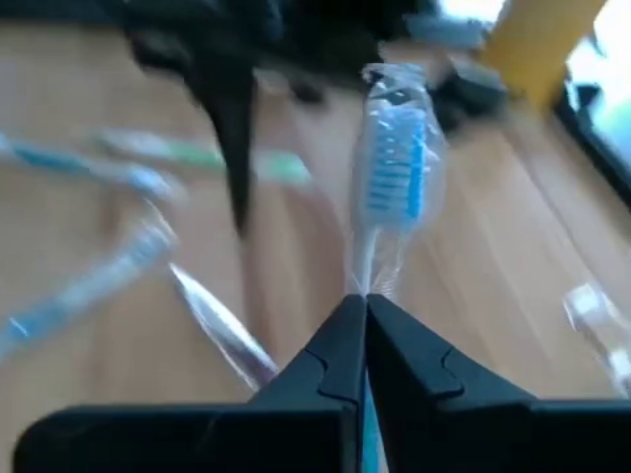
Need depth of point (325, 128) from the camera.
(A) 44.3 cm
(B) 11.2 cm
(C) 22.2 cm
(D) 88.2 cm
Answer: (A)
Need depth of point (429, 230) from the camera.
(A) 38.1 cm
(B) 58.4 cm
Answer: (A)
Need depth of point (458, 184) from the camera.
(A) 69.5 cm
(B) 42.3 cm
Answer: (B)
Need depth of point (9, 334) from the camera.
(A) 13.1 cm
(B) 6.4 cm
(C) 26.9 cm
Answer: (C)
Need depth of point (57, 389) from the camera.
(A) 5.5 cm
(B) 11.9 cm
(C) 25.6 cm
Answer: (C)
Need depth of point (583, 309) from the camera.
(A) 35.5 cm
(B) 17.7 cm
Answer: (A)
